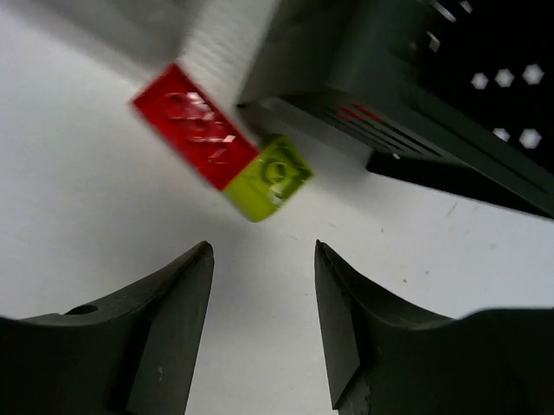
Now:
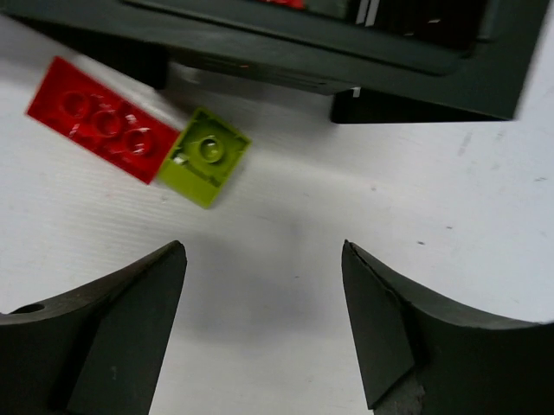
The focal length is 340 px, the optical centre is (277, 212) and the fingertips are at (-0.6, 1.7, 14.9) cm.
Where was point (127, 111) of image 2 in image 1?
[218, 122]
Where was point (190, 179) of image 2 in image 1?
[247, 193]
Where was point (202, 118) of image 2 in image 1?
[279, 145]
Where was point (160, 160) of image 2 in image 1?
[235, 172]
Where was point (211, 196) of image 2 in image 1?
[261, 211]
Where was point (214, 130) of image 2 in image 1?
[282, 157]
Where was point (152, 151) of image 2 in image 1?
[229, 163]
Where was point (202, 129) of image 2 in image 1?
[273, 153]
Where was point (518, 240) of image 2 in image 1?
[469, 291]
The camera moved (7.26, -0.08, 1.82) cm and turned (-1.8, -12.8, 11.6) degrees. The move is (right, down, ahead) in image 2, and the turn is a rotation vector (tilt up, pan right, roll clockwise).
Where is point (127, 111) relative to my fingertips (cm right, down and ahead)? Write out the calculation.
Match in image 1: (218, 122)
Lens distortion: small
Corrected for the turn = (218, 122) rotated by (1.8, 12.8, -11.6) degrees = (276, 118)
Shift in x = 276 − 127 = 149 px
Pixels from centre = 276 − 277 = -1 px
Depth = (focal length × move right − pixels from centre × move ahead) ÷ shift = (340 × 7.26 − (-1) × 1.82) ÷ 149 = (2468.4 − (-1.82)) ÷ 149 = 2470.22 ÷ 149 = 16.6 cm
Right of the camera = (x − centre x) × depth ÷ focal length = (127 − 277) × 16.6 ÷ 340 = -7.3 cm
Down from the camera = (y − centre y) × depth ÷ focal length = (111 − 212) × 16.6 ÷ 340 = -4.9 cm
Offset = (right, down, depth) − fingertips = (-7.3, -4.9, 16.6) − (-0.6, 1.7, 14.9) = (-6.7, -6.6, 1.7) cm
Is that point where the fingertips would close? no
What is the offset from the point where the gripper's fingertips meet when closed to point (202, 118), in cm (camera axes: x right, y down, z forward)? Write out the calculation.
Match in image 1: (279, 145)
Lens distortion: small
Corrected for the turn = (279, 145) rotated by (1.8, 12.8, -11.6) degrees = (341, 125)
Shift in x = 341 − 202 = 139 px
Pixels from centre = 341 − 277 = 64 px
Depth = (focal length × move right − pixels from centre × move ahead) ÷ shift = (340 × 7.26 − 64 × 1.82) ÷ 139 = (2468.4 − 116.48) ÷ 139 = 2351.92 ÷ 139 = 16.9 cm
Right of the camera = (x − centre x) × depth ÷ focal length = (202 − 277) × 16.9 ÷ 340 = -3.7 cm
Down from the camera = (y − centre y) × depth ÷ focal length = (118 − 212) × 16.9 ÷ 340 = -4.7 cm
Offset = (right, down, depth) − fingertips = (-3.7, -4.7, 16.9) − (-0.6, 1.7, 14.9) = (-3.1, -6.4, 2.0) cm
Is that point where the fingertips would close? no
